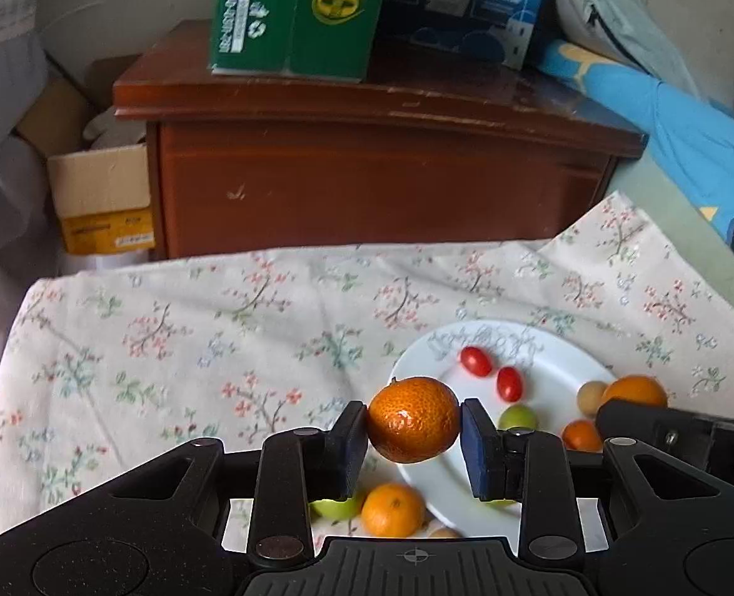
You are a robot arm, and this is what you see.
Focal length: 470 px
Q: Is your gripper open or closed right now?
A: Closed around an orange fruit
Q: what depth is the surface at <22, 230> at
Tell me briefly.
A: Maybe 16.6 inches.
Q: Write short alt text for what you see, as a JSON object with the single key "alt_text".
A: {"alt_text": "A black robot gripper holds an orange citrus fruit above a flowery cloth and a white plate of fruit, with a reddish-brown wooden cabinet behind."}
Q: what is distance of the wooden cabinet near <378, 167> to the camera
Tell me briefly.
A: About 15.1 inches.
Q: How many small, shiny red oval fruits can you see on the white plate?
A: There are two small red oval fruits on the plate.
